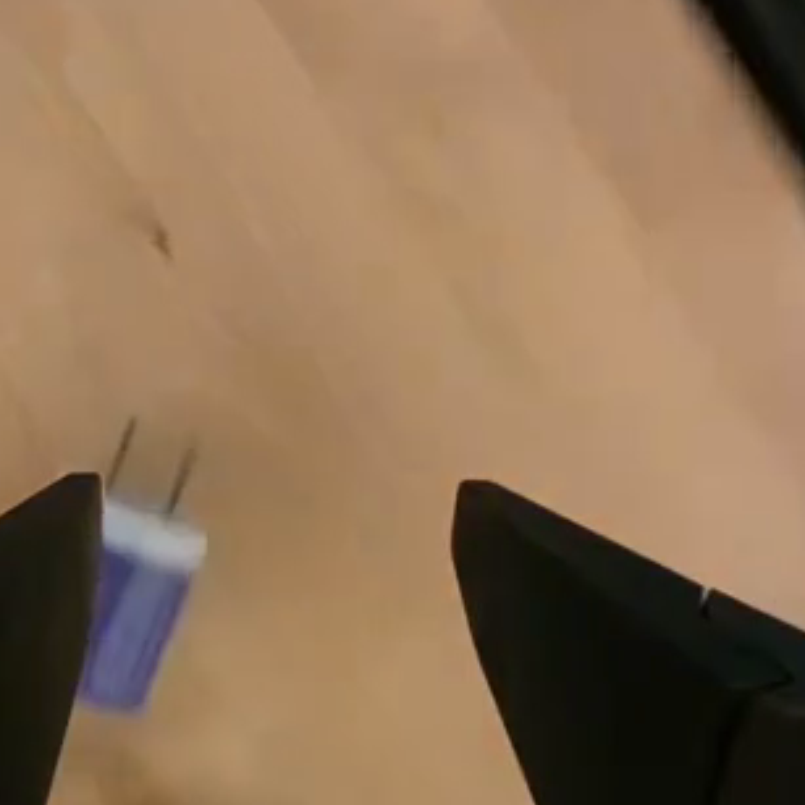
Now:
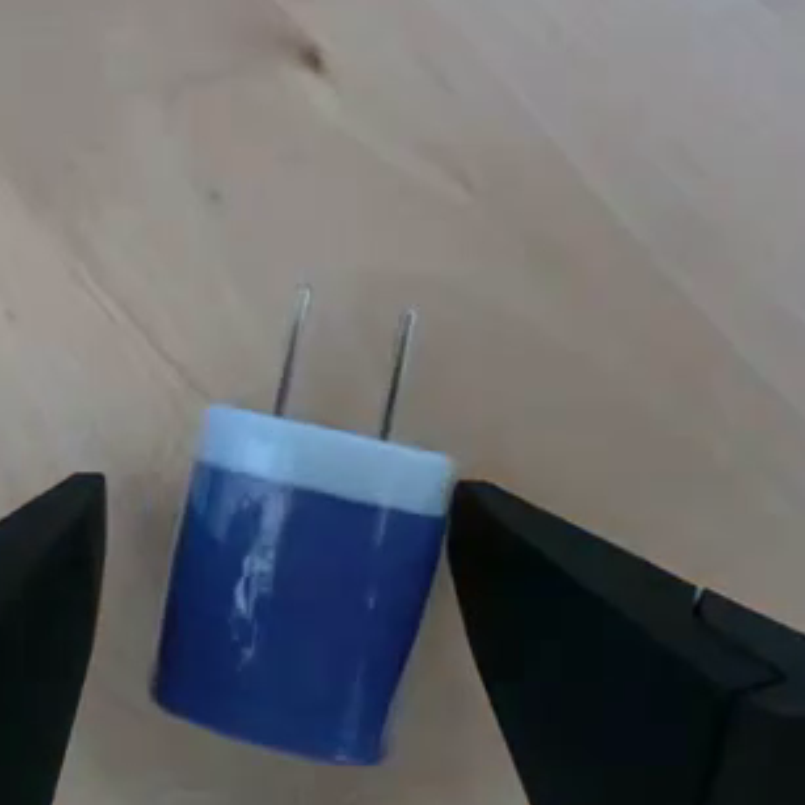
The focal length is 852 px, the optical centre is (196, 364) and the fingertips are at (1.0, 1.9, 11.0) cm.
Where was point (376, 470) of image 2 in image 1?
[162, 540]
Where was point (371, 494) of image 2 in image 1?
[157, 554]
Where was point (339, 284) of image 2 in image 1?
[157, 404]
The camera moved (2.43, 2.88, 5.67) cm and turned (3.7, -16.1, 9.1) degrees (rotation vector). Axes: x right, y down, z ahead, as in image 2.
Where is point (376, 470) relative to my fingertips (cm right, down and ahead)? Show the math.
In image 1: (162, 540)
Lens distortion: small
With the camera's turn undone = (162, 540) rotated by (-3.7, 16.1, -9.1) degrees = (441, 589)
Shift in y = 589 - 470 = 119 px
Pixels from centre = 589 - 364 = 225 px
Depth = (focal length * move down - pixels from centre * move ahead) / shift = (852 * 2.88 - 225 * 5.67) / 119 = (2453.76 - 1275.75) / 119 = 1178.01 / 119 = 9.9 cm
Right of the camera = (x - centre x) * depth / focal length = (376 - 196) * 9.9 / 852 = 2.1 cm
Down from the camera = (y - centre y) * depth / focal length = (470 - 364) * 9.9 / 852 = 1.2 cm
Offset = (right, down, depth) - fingertips = (2.1, 1.2, 9.9) - (1.0, 1.9, 11.0) = (1.1, -0.7, -1.1) cm
Between the fingers? maybe
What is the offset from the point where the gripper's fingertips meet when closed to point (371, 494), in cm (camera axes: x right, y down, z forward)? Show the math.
In image 1: (157, 554)
Lens distortion: small
With the camera's turn undone = (157, 554) rotated by (-3.7, 16.1, -9.1) degrees = (438, 604)
Shift in y = 604 - 494 = 110 px
Pixels from centre = 604 - 364 = 240 px
Depth = (focal length * move down - pixels from centre * move ahead) / shift = (852 * 2.88 - 240 * 5.67) / 110 = (2453.76 - 1360.8) / 110 = 1092.96 / 110 = 9.9 cm
Right of the camera = (x - centre x) * depth / focal length = (371 - 196) * 9.9 / 852 = 2.0 cm
Down from the camera = (y - centre y) * depth / focal length = (494 - 364) * 9.9 / 852 = 1.5 cm
Offset = (right, down, depth) - fingertips = (2.0, 1.5, 9.9) - (1.0, 1.9, 11.0) = (1.0, -0.4, -1.1) cm
Between the fingers? yes
